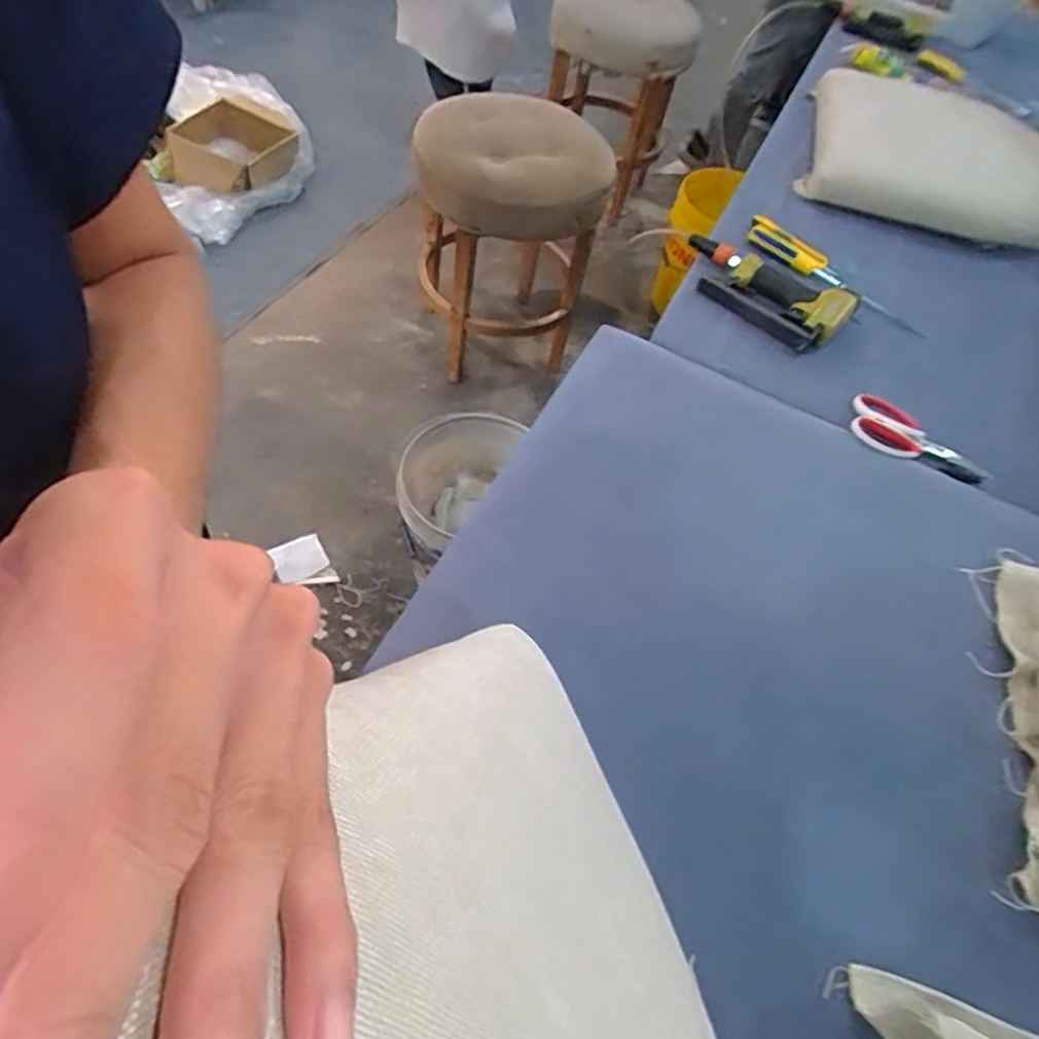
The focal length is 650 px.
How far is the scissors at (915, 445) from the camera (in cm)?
79.3
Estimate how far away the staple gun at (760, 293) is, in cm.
90.8
